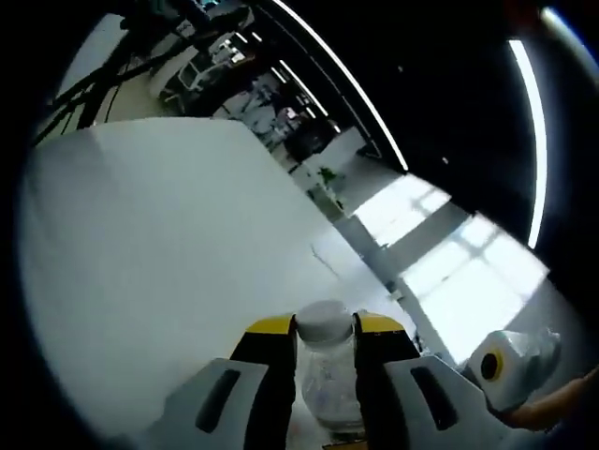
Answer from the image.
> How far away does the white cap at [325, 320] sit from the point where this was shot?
About 0.10 m from the camera.
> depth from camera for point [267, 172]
Estimated at 0.61 m.
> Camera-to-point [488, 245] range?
2.16 m from the camera.
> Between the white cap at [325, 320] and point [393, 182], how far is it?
Around 4.87 m, point to point.
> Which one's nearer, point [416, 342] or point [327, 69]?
The closer one is point [416, 342].
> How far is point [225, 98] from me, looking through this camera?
Looks like 2.00 m.
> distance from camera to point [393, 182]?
The camera is 4.47 m from point [393, 182].
